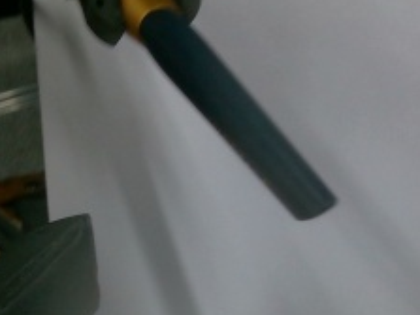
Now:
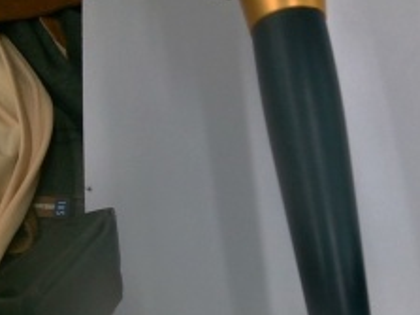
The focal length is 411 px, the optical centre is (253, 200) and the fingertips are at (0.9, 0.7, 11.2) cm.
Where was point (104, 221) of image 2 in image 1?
[78, 228]
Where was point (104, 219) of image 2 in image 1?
[78, 226]
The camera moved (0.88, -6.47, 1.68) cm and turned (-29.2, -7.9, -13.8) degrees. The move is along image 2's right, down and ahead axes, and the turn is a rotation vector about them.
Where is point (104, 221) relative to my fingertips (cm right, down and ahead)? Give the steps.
Match in image 1: (78, 228)
Lens distortion: small
Corrected for the turn = (78, 228) rotated by (29.2, 7.9, 13.8) degrees = (150, -30)
Shift in y = -30 - 221 = -251 px
Pixels from centre = -30 - 200 = -230 px
Depth = (focal length · move down - pixels from centre · move ahead) / shift = (411 · (-6.47) - (-230) · 1.68) / (-251) = (-2659.17 - (-386.4)) / (-251) = -2272.77 / (-251) = 9.1 cm
Right of the camera = (x - centre x) · depth / focal length = (104 - 253) · 9.1 / 411 = -3.3 cm
Down from the camera = (y - centre y) · depth / focal length = (221 - 200) · 9.1 / 411 = 0.5 cm
Offset = (right, down, depth) - fingertips = (-3.3, 0.5, 9.1) - (0.9, 0.7, 11.2) = (-4.2, -0.2, -2.1) cm
Between the fingers? maybe
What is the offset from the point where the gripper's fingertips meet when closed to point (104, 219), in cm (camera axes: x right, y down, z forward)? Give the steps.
Match in image 1: (78, 226)
Lens distortion: small
Corrected for the turn = (78, 226) rotated by (29.2, 7.9, 13.8) degrees = (150, -32)
Shift in y = -32 - 219 = -251 px
Pixels from centre = -32 - 200 = -232 px
Depth = (focal length · move down - pixels from centre · move ahead) / shift = (411 · (-6.47) - (-232) · 1.68) / (-251) = (-2659.17 - (-389.76)) / (-251) = -2269.41 / (-251) = 9.0 cm
Right of the camera = (x - centre x) · depth / focal length = (104 - 253) · 9.0 / 411 = -3.3 cm
Down from the camera = (y - centre y) · depth / focal length = (219 - 200) · 9.0 / 411 = 0.4 cm
Offset = (right, down, depth) - fingertips = (-3.3, 0.4, 9.0) - (0.9, 0.7, 11.2) = (-4.2, -0.3, -2.2) cm
Between the fingers? maybe
